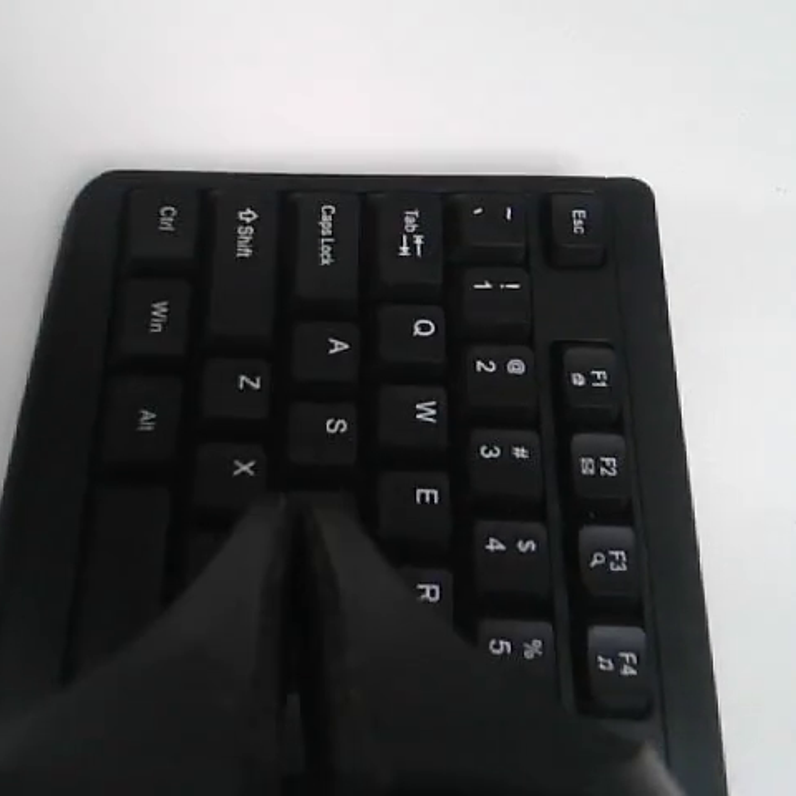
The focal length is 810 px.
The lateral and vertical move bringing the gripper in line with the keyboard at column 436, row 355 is 32 millimeters to the right and 14 millimeters up.
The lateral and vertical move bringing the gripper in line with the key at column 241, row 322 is 11 millimeters to the left and 19 millimeters up.
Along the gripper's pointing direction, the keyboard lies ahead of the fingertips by 65 millimeters.
